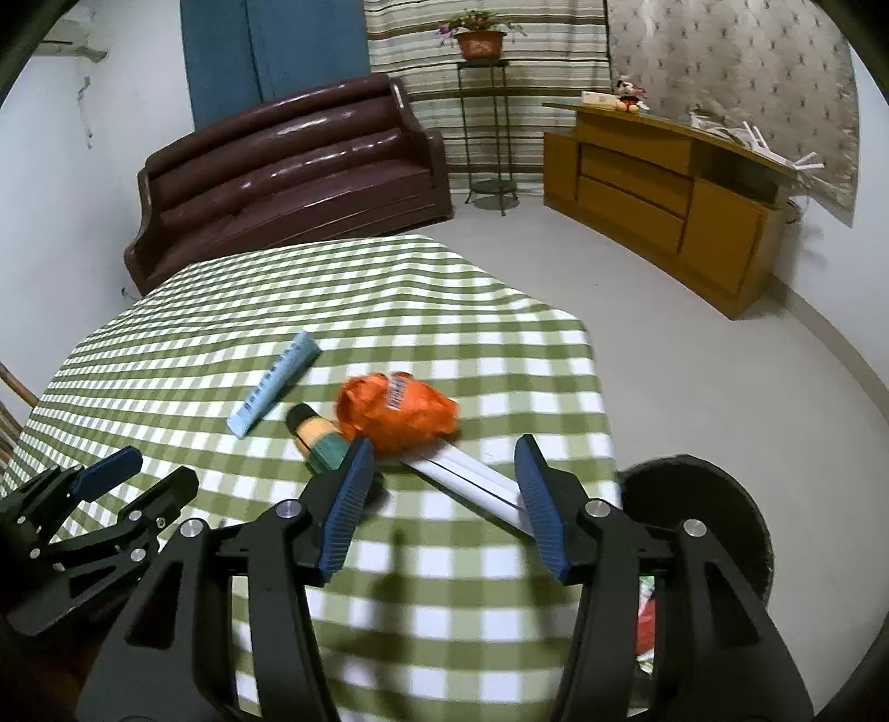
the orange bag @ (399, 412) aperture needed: 3 centimeters
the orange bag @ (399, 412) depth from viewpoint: 15 centimeters
